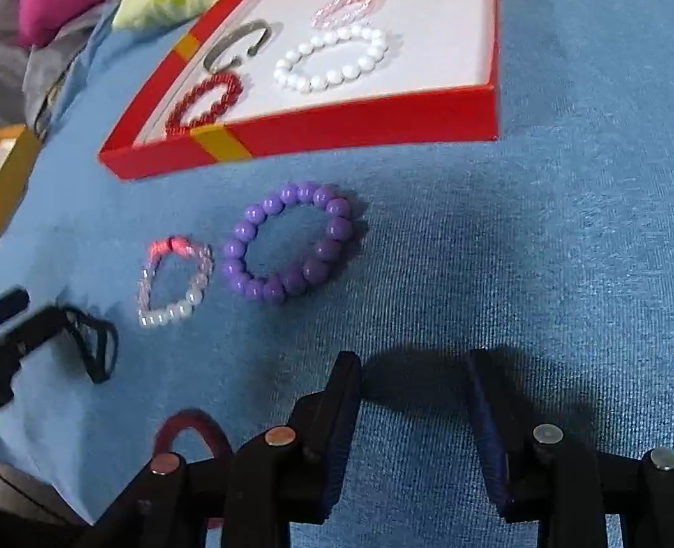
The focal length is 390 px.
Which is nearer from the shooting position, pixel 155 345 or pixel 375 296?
pixel 375 296

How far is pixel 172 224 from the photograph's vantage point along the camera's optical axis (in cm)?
21.1

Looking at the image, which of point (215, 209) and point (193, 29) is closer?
point (215, 209)

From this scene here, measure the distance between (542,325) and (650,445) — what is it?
55 mm

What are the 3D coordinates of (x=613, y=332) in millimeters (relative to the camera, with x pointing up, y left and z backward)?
(-20, -87, -102)

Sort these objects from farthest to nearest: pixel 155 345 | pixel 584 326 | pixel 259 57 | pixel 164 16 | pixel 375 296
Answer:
pixel 164 16 > pixel 259 57 > pixel 155 345 > pixel 375 296 > pixel 584 326

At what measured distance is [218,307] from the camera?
0.171m

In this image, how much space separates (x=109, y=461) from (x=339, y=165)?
197mm

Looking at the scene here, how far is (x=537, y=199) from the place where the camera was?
13.1 cm

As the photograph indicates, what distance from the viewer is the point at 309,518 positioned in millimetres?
67

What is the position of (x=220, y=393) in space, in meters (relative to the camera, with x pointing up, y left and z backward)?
(-0.049, 0.050, -0.153)

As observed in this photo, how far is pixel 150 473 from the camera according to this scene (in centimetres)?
6.9

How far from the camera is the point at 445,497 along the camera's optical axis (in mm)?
105

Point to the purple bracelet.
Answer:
(292,250)

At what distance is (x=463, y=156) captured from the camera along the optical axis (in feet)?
0.499

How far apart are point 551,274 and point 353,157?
10.2 cm

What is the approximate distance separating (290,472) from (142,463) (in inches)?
5.14

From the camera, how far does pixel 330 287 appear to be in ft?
0.497
